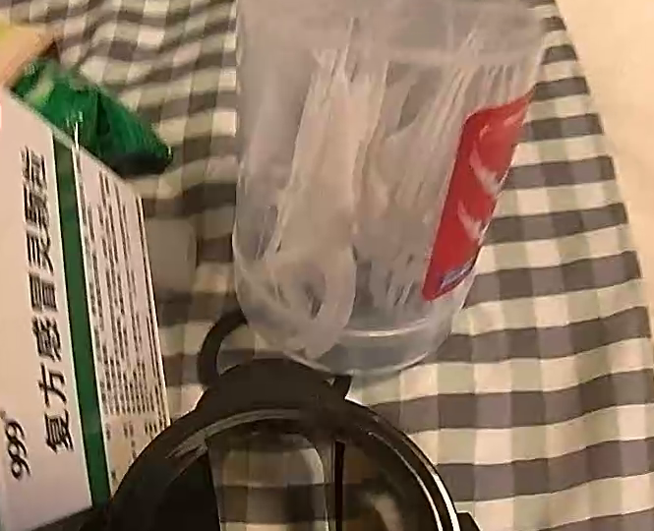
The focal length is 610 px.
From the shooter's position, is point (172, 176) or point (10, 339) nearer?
point (10, 339)

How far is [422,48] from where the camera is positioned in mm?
95

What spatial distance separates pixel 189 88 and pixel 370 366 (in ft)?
0.38

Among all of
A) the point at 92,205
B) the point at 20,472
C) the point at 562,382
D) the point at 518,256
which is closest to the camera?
the point at 20,472

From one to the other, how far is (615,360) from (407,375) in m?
0.06

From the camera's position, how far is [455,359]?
15.3 centimetres

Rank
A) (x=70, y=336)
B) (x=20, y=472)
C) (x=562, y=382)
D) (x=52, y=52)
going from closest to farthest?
(x=20, y=472) → (x=70, y=336) → (x=562, y=382) → (x=52, y=52)

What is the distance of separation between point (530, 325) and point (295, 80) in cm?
9.4

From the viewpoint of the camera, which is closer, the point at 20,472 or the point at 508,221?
the point at 20,472

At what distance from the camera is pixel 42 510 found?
0.250 feet

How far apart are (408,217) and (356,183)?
12 millimetres

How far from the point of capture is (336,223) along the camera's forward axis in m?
0.12

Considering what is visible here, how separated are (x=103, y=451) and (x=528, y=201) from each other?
13.8 cm

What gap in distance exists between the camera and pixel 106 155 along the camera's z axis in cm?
17.2

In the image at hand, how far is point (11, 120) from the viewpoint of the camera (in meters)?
0.09

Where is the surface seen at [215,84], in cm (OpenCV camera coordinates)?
(-3.6, -6.3, 19.8)

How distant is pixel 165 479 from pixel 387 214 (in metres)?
0.06

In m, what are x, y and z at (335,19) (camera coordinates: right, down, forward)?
(0.002, -0.044, 0.102)

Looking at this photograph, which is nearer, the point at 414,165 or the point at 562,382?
the point at 414,165

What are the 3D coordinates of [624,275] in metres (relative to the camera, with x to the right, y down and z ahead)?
(0.087, 0.000, 0.162)

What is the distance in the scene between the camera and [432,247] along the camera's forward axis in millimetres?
118

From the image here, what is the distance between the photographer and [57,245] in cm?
9.9

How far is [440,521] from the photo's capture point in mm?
93
